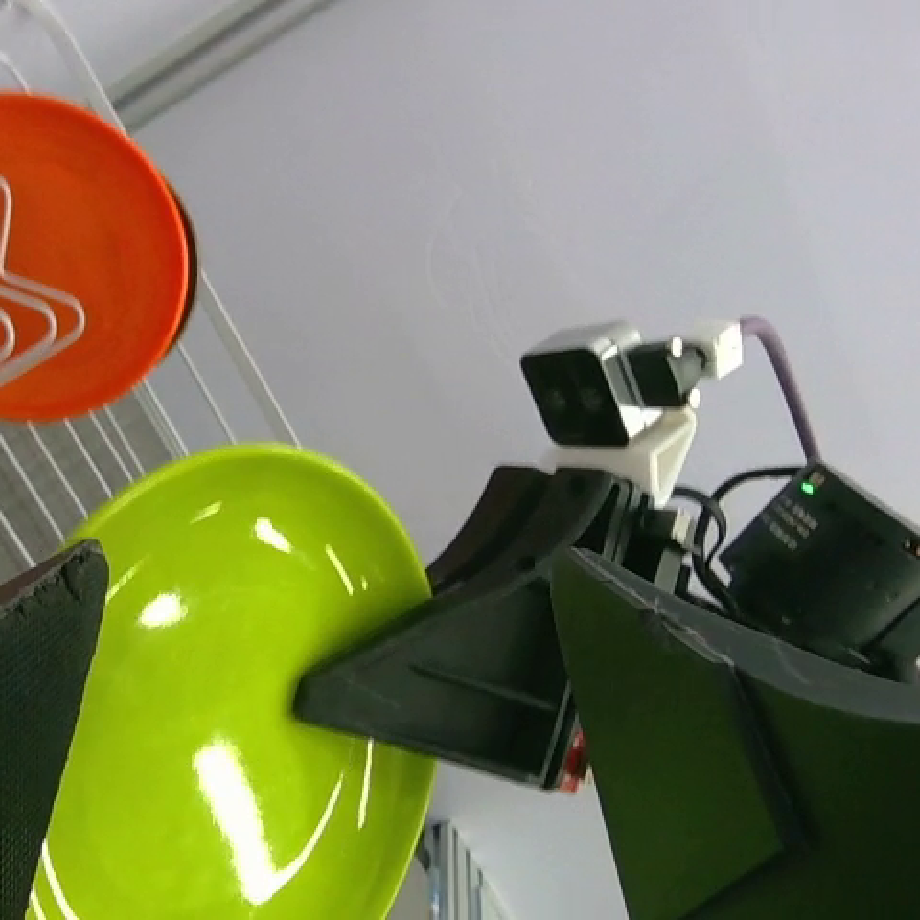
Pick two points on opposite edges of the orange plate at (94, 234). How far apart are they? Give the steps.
Physical size ≈ 14.9 cm
Opposite edges: (10, 419), (44, 99)
Size in the image = sqrt((44 - 10)^2 + (419 - 99)^2) = 322 px
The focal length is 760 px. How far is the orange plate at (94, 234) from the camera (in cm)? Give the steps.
Distance = focal length * physical size / size in the image = 760 * 14.9 / 322 = 35.2 cm
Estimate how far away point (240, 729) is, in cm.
19.2
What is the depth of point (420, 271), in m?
0.608
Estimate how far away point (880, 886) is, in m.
0.065
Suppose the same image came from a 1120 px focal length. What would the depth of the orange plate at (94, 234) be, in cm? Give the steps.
Distance = focal length * physical size / size in the image = 1120 * 14.9 / 322 = 51.8 cm
